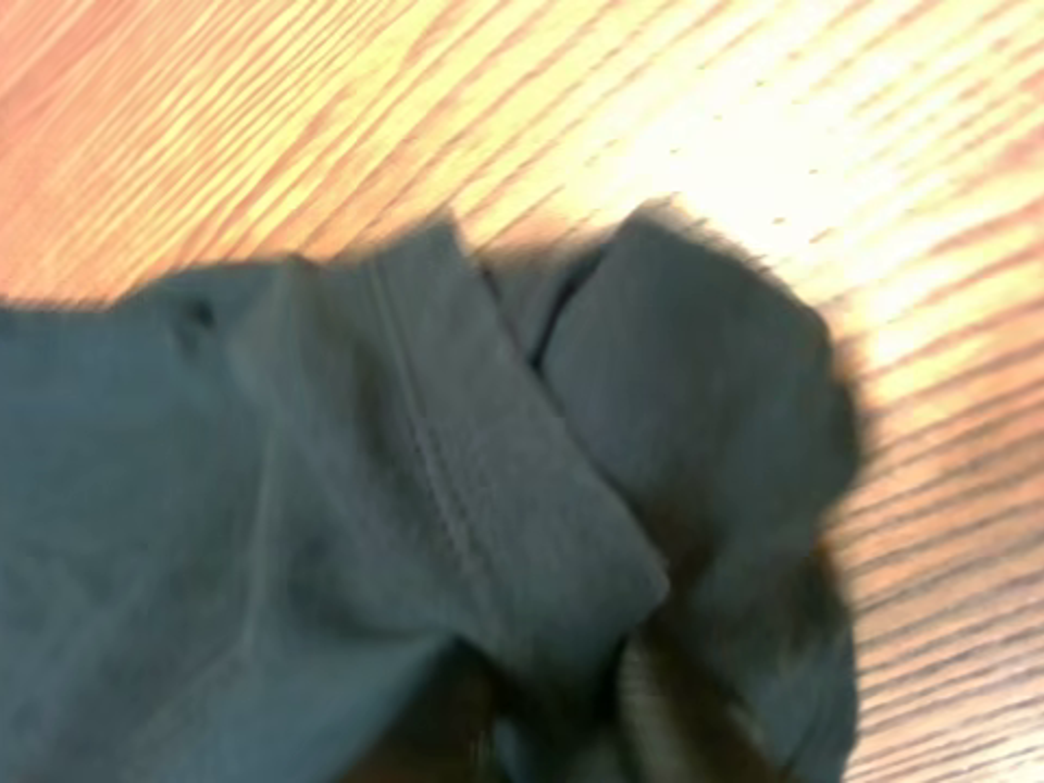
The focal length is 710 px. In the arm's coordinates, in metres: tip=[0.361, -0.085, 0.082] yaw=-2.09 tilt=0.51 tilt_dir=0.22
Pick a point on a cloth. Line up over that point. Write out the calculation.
Cloth: at (114, 475)
Going straight down, the gripper lands at: (675, 517)
Offset right in the picture ≈ -0.201 m
Offset up in the picture ≈ -0.005 m (measured parallel to the ground, though from here the point appears above the landing spot)
Picture right, in the arm's axes = (cos(yaw), sin(yaw)) = (cos(-2.09), sin(-2.09)) = (-0.496, -0.868)
Picture up, in the arm's axes = (-sin(yaw), cos(yaw)) = (0.868, -0.496)
Move = offset right * picture right + offset up * picture up = -0.201 * (-0.496, -0.868) + (-0.005) * (0.868, -0.496) = (0.095, 0.177) m
Target = tip + move = (0.361, -0.085) + (0.095, 0.177) = (0.456, 0.092) m
Distance to move = sqrt(0.095^2 + 0.177^2) = 0.201 m
Lined up before the move (within 0.02 m)? 0.201 >= 0.02, so no
